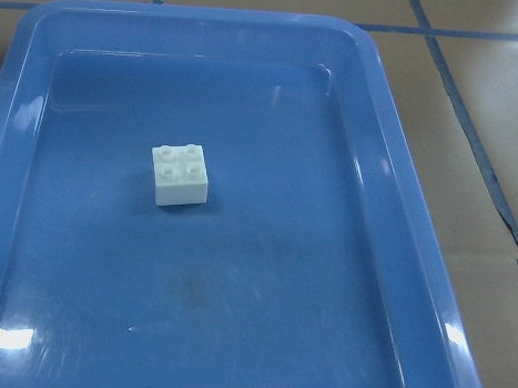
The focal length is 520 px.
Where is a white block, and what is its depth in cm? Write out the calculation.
Pixel: (179, 165)
Edges: (178, 146), (182, 204)
Size in the image = sqrt((182 - 178)^2 + (204 - 146)^2) = 58 px
Physical size: about 3.7 cm
Depth = focal length * physical size / size in the image = 520 * 3.7 / 58 = 33.2 cm
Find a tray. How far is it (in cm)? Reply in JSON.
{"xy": [84, 302], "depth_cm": 28.5}
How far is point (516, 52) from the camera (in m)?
0.45
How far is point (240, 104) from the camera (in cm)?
38.5
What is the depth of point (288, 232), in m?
0.32
